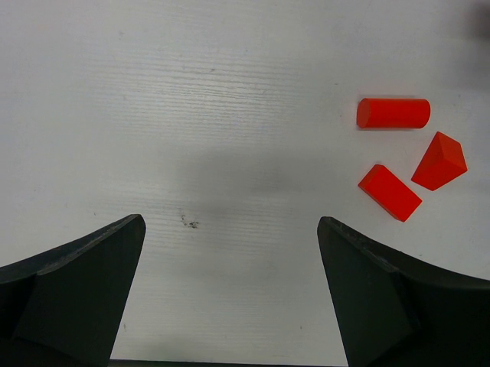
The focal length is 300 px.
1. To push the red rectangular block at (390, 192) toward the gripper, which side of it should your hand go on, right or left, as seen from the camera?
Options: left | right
right
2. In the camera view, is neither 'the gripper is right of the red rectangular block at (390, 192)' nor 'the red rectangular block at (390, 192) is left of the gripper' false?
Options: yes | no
no
